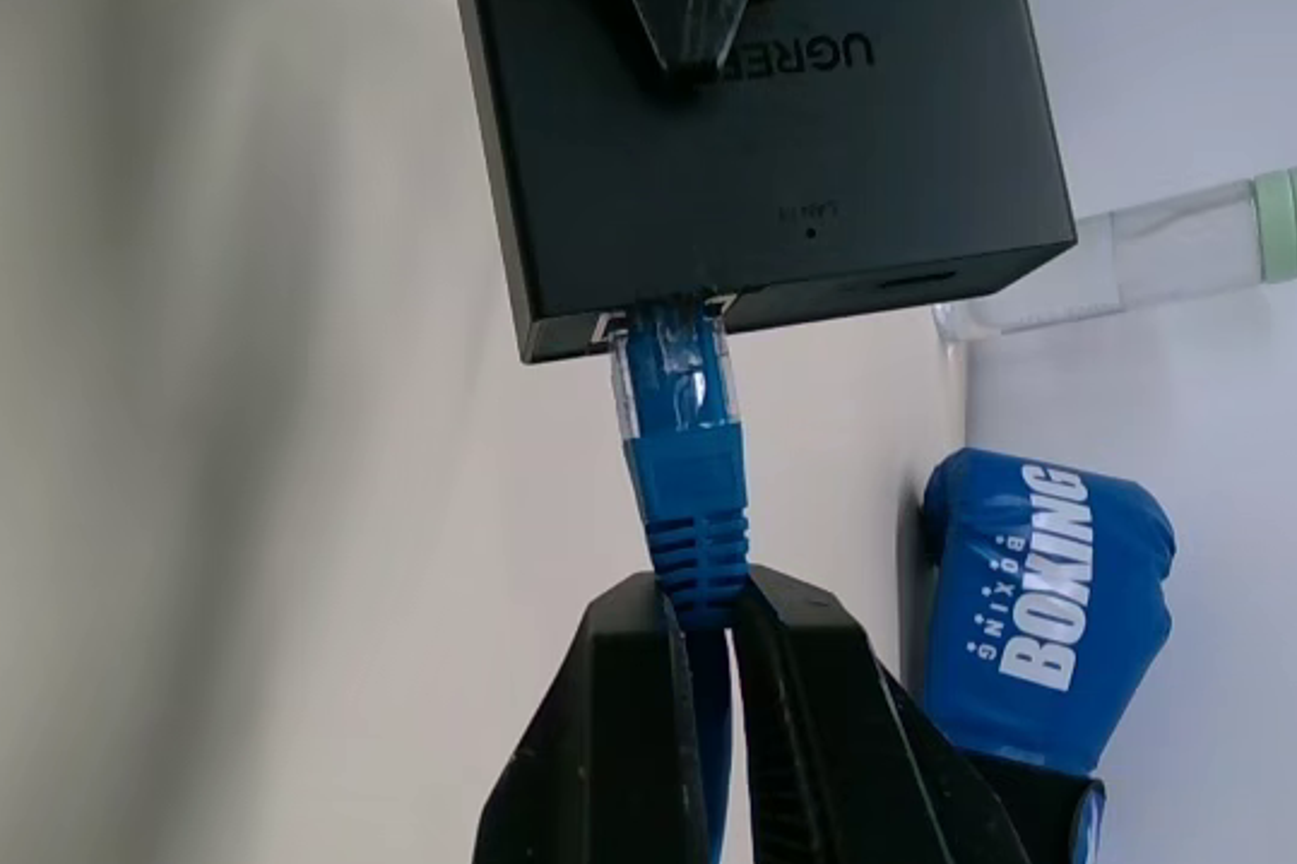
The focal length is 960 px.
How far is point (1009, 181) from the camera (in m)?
0.096
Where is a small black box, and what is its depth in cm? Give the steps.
Pixel: (865, 164)
Endpoints: (487, 152), (1039, 69)
Size in the image = √((1039 - 487)² + (152 - 69)²) = 558 px
Physical size ≈ 5.8 cm
Distance from the camera = focal length × physical size / size in the image = 960 × 5.8 / 558 = 10.0 cm
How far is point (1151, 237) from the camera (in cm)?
57.4
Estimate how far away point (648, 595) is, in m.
0.089
